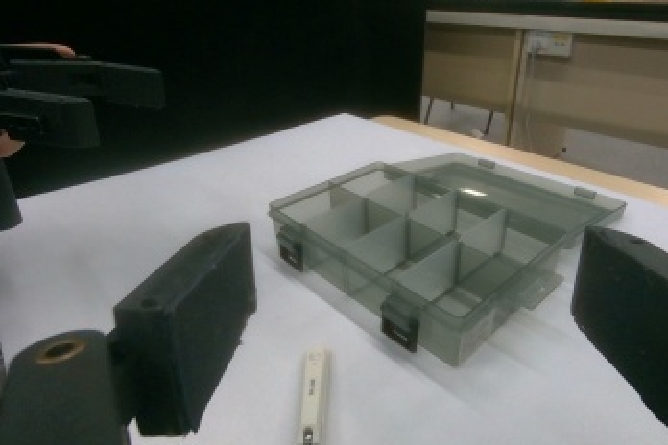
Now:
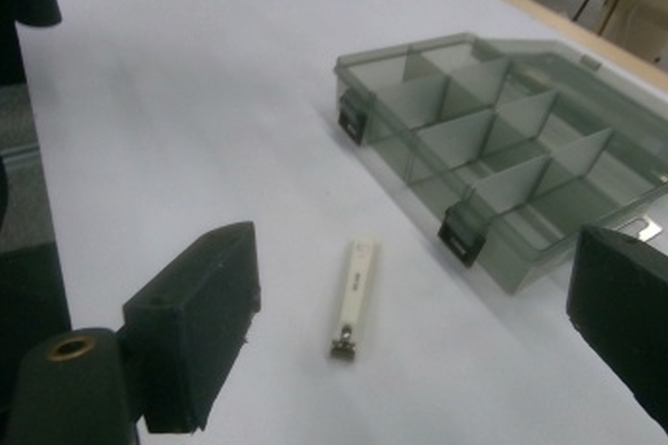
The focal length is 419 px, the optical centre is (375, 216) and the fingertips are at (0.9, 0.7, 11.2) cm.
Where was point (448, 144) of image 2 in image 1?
[375, 252]
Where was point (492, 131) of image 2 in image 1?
[411, 233]
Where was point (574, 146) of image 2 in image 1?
[478, 229]
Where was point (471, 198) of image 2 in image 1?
[398, 290]
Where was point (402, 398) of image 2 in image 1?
out of view
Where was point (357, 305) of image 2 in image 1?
[315, 408]
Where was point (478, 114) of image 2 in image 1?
[393, 222]
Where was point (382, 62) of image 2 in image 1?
[309, 199]
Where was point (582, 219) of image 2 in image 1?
[495, 284]
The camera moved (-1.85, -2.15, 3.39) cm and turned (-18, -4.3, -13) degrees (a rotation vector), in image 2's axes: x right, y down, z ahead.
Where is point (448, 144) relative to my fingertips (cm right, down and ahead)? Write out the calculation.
In image 1: (375, 252)
Lens distortion: small
Corrected for the turn = (375, 252) rotated by (18, 4.3, 13) degrees = (414, 122)
Parallax in x = 414 - 448 = -34 px
Pixels from centre = 414 - 375 = 39 px
Depth = (focal length * move right - pixels from centre * move ahead) / parallax = (419 * (-1.85) - 39 * 3.39) / (-34) = (-775.15 - 132.21) / (-34) = -907.36 / (-34) = 26.7 cm
Right of the camera = (x - centre x) * depth / focal length = (448 - 375) * 26.7 / 419 = 4.7 cm
Down from the camera = (y - centre y) * depth / focal length = (144 - 216) * 26.7 / 419 = -4.6 cm
From the fingertips = (right, down, depth) - fingertips = (4.7, -4.6, 26.7) - (0.9, 0.7, 11.2) = (3.8, -5.3, 15.5) cm
Would closing now pinch that exact spot? no
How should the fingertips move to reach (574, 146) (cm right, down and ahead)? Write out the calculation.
In image 1: (478, 229)
Lens distortion: small
Corrected for the turn = (478, 229) rotated by (18, 4.3, 13) degrees = (525, 123)
Parallax in x = 525 - 574 = -49 px
Pixels from centre = 525 - 375 = 150 px
Depth = (focal length * move right - pixels from centre * move ahead) / parallax = (419 * (-1.85) - 150 * 3.39) / (-49) = (-775.15 - 508.5) / (-49) = -1283.65 / (-49) = 26.2 cm
Right of the camera = (x - centre x) * depth / focal length = (574 - 375) * 26.2 / 419 = 12.4 cm
Down from the camera = (y - centre y) * depth / focal length = (146 - 216) * 26.2 / 419 = -4.4 cm
From the fingertips = (right, down, depth) - fingertips = (12.4, -4.4, 26.2) - (0.9, 0.7, 11.2) = (11.5, -5.1, 15.0) cm
Would closing now pinch that exact spot? no
